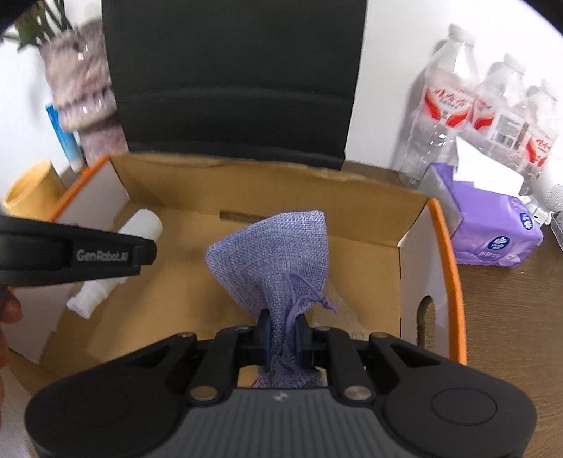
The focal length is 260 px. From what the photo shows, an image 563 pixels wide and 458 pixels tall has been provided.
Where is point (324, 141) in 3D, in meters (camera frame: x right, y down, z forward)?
(0.038, -0.101, 0.219)

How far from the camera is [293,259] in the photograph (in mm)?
152

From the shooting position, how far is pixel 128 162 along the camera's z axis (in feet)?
0.77

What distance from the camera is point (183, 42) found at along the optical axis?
0.16 metres

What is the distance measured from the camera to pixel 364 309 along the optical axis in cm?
20.8

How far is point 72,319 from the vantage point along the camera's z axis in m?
0.19

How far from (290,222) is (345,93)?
119 mm

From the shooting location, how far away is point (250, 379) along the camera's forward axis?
16.9cm

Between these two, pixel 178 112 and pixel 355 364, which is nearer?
pixel 355 364

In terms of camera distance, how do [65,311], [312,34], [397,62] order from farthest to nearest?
[397,62] → [65,311] → [312,34]

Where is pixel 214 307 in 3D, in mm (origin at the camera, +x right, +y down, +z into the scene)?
(-55, 43, 206)

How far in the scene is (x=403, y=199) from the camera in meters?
0.20

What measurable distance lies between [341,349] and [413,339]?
0.12 metres

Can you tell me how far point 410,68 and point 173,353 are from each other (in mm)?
355

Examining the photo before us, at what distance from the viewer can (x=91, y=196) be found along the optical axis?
0.713 ft

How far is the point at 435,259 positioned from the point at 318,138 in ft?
0.47

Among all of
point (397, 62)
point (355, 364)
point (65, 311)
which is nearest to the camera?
point (355, 364)

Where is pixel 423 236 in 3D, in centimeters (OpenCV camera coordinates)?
(11.7, -1.5, 19.4)

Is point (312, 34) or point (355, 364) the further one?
point (312, 34)

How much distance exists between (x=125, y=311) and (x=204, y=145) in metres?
0.18

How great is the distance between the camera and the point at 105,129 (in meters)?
0.28

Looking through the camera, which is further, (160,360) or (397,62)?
(397,62)

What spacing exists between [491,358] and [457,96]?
0.876 feet
